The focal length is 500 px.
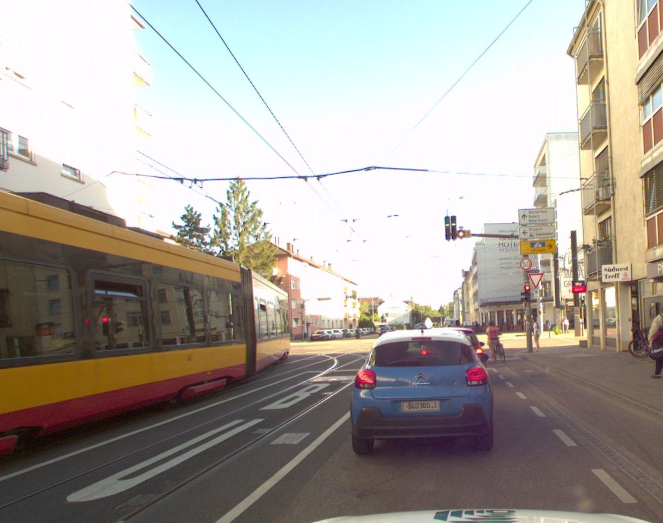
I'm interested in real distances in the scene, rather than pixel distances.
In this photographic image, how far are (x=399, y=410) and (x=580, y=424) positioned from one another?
3127 mm

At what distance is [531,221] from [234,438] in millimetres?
18512

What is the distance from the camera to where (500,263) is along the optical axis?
70493 mm

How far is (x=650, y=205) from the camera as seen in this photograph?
12.8m

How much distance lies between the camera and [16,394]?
23.0 feet

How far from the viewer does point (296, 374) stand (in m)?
16.9

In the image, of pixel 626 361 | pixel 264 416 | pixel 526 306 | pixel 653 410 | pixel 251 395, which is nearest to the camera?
pixel 653 410

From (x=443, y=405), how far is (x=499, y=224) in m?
70.5

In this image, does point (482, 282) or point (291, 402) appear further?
point (482, 282)

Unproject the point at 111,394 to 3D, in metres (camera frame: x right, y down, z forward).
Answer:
(-3.19, 2.07, 8.70)

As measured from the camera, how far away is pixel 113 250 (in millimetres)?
9270

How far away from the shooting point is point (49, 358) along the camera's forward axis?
24.5 ft

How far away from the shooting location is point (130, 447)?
743 cm

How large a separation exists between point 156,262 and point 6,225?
10.7 ft

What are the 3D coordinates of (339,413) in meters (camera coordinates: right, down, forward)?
(0.19, 2.63, 8.77)

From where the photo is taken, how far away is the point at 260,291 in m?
16.2

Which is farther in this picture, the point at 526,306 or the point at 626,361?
the point at 526,306

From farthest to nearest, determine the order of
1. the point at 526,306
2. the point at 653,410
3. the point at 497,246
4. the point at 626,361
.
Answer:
1. the point at 497,246
2. the point at 526,306
3. the point at 626,361
4. the point at 653,410

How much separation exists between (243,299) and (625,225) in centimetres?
1289

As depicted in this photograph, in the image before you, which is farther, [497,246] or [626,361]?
[497,246]

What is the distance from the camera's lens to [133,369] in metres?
9.28

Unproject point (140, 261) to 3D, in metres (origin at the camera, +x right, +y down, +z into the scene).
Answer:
(-3.07, 0.06, 9.90)

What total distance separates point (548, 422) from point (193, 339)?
7790 mm
